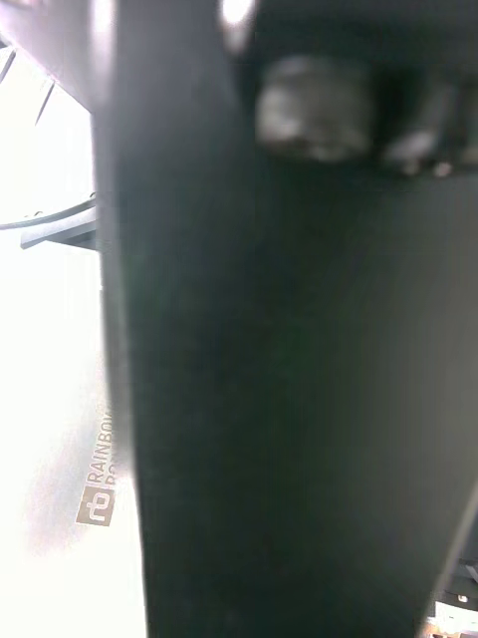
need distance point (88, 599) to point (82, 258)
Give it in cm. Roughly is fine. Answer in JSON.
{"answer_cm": 18}
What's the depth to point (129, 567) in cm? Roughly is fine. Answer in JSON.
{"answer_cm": 19}
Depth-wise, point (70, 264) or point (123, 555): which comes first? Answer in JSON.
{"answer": "point (123, 555)"}
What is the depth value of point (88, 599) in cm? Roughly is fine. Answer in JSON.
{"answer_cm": 18}
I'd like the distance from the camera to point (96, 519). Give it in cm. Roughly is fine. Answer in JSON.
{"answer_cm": 19}
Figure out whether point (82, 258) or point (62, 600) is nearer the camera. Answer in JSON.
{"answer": "point (62, 600)"}
